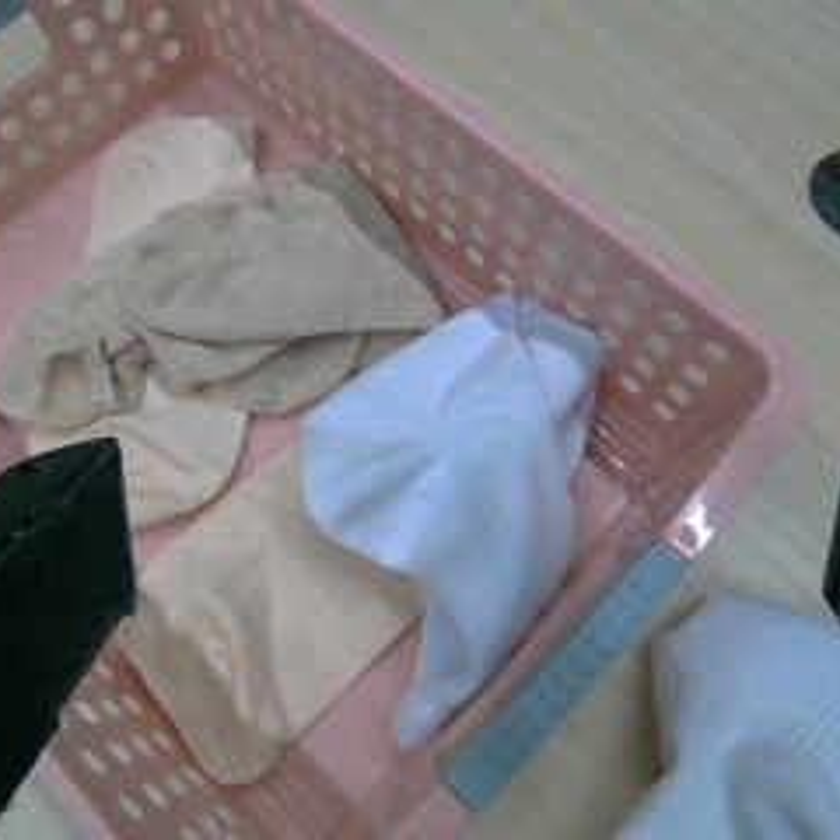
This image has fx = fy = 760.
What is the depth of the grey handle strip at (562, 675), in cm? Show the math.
Real span ~ 7.8 cm
Endpoints: (456, 797), (670, 553)
Span in pixels = sqrt((670 - 456)**2 + (797 - 553)**2) = 325 px
Distance = focal length * real span / span in pixels = 760 * 7.8 / 325 = 18.2 cm
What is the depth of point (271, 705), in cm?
24.9
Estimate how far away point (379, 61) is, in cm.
24.5
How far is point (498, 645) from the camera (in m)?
0.21
